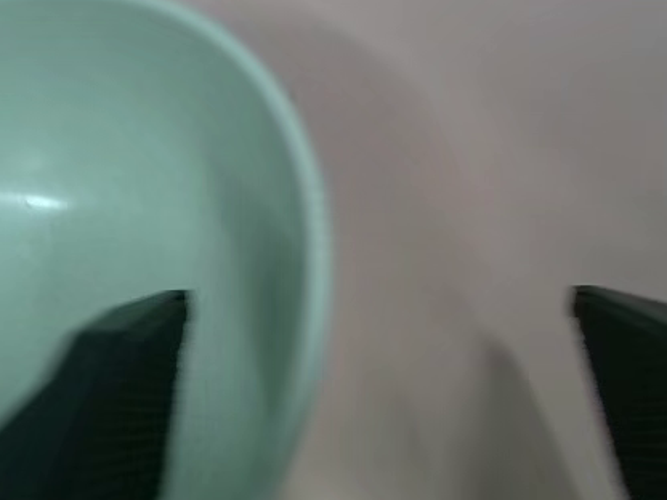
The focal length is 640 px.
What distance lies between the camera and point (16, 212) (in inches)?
6.50

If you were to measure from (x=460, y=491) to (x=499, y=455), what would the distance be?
1.0 cm

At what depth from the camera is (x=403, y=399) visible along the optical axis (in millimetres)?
133

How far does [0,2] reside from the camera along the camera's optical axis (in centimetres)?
12.1

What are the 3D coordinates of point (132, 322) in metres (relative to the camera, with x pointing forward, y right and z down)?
(0.084, -0.027, 0.010)

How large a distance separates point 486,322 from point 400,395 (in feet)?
0.081

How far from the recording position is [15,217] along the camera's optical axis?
6.49 inches

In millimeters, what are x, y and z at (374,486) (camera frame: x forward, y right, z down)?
(127, 8, 48)

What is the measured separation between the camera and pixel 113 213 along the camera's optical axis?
161mm

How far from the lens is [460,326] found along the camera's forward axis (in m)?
0.138

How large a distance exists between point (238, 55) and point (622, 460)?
0.094 meters

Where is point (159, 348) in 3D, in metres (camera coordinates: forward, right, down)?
(0.087, -0.024, 0.014)

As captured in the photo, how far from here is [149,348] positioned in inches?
3.24

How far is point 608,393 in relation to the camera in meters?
0.094

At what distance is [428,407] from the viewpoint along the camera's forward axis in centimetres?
13.1
